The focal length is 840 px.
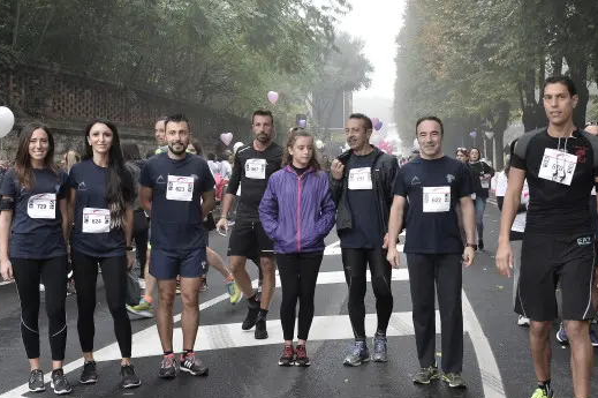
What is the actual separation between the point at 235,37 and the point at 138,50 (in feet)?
11.7

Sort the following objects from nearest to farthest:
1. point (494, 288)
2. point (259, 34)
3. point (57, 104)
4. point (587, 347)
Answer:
point (587, 347) < point (494, 288) < point (57, 104) < point (259, 34)

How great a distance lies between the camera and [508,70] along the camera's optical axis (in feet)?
93.2

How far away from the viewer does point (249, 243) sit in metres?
7.90

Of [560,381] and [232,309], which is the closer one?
[560,381]

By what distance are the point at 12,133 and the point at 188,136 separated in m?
15.4

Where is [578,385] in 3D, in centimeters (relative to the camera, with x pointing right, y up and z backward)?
(156, -104, -471)

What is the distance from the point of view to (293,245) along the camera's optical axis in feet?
21.3

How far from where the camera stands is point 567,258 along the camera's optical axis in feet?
15.8

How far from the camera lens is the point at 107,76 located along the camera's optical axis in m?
27.0

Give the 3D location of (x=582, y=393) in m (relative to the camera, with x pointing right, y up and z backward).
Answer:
(1.57, -1.08, -4.67)

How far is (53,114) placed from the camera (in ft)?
74.6

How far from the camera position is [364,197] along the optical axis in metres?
6.44

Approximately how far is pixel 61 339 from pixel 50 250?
0.62 metres

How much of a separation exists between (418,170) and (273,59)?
2747 centimetres

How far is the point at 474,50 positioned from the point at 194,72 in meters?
11.6

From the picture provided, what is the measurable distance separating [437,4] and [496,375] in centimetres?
3531

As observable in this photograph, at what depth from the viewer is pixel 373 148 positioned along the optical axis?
660cm

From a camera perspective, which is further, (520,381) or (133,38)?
(133,38)

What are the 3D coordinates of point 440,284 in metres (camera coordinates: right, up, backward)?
(1.00, -0.60, -5.96)

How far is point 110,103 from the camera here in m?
27.0

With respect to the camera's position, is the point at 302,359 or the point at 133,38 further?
the point at 133,38

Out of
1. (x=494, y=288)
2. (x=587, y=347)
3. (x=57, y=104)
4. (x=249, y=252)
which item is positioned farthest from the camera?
(x=57, y=104)
